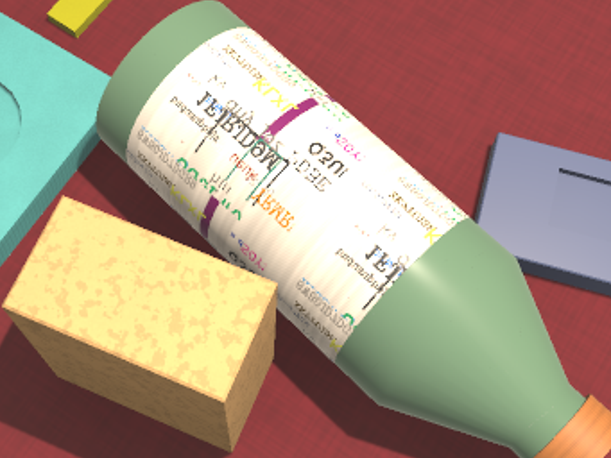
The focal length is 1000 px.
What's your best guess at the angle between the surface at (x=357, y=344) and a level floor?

60 degrees

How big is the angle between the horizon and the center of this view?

68 degrees

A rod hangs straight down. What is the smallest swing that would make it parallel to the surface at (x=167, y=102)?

60 degrees

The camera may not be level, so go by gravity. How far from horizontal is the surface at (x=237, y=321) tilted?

0 degrees

